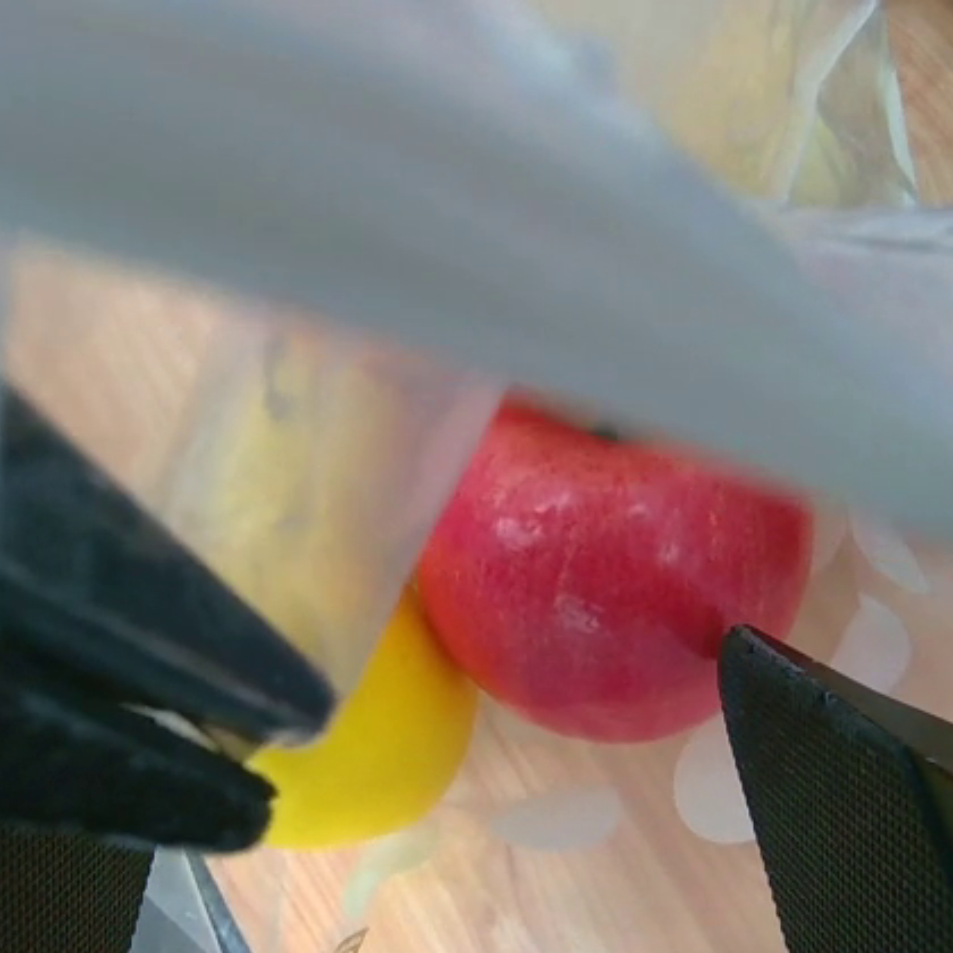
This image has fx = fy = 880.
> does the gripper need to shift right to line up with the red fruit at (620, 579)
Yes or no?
yes
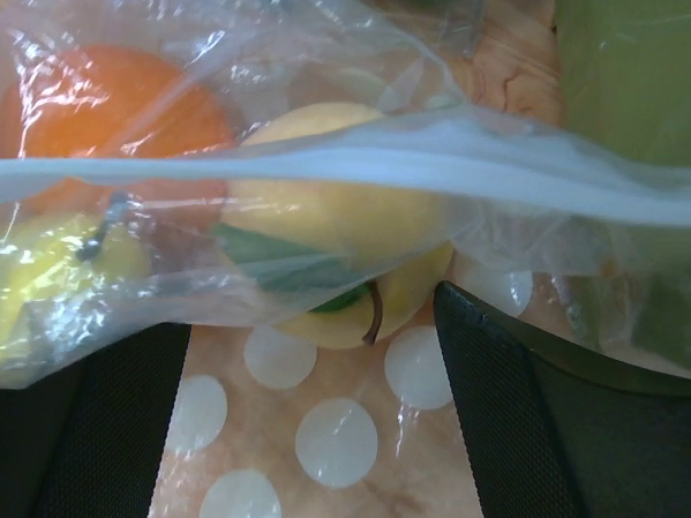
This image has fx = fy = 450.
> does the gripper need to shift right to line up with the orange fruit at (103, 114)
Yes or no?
no
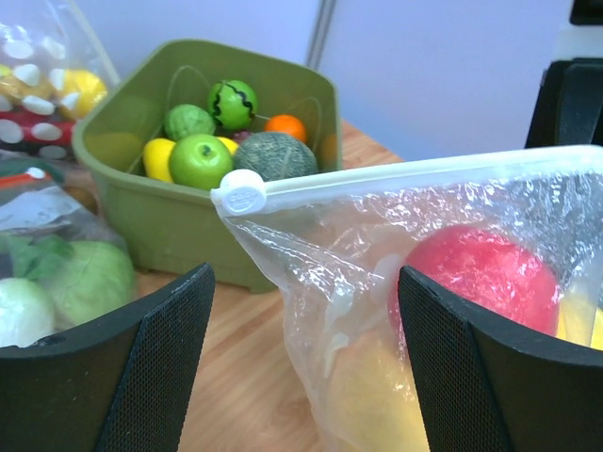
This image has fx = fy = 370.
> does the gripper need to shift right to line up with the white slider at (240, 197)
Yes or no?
no
